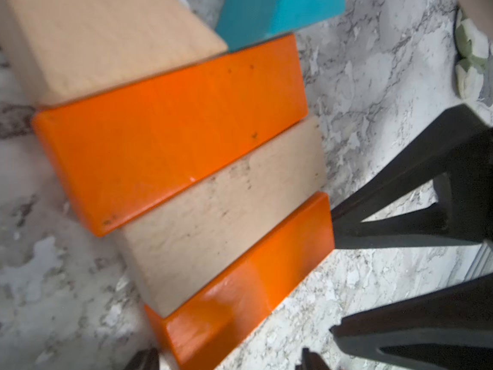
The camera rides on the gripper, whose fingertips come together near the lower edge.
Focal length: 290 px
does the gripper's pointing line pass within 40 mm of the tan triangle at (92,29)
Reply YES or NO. NO
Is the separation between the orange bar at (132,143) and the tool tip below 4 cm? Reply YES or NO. NO
